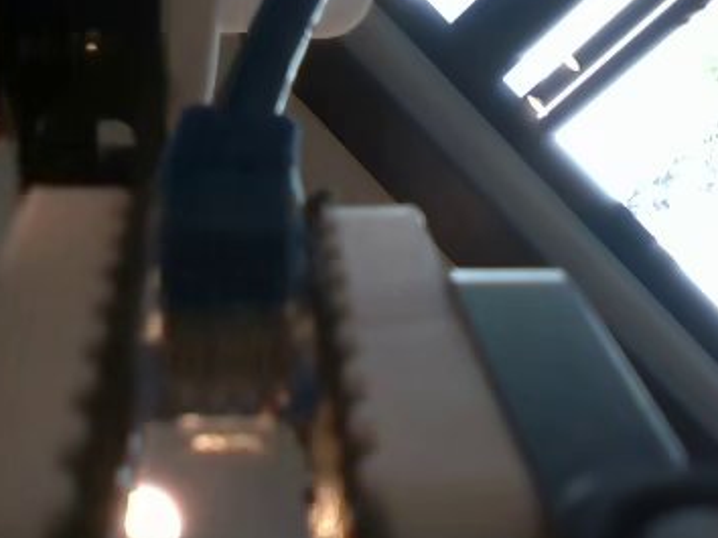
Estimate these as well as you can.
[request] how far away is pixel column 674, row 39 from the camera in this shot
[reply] 8 feet.
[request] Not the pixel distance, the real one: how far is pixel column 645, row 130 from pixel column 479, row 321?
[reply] 8 feet.
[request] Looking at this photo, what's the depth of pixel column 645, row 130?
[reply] 8 feet.
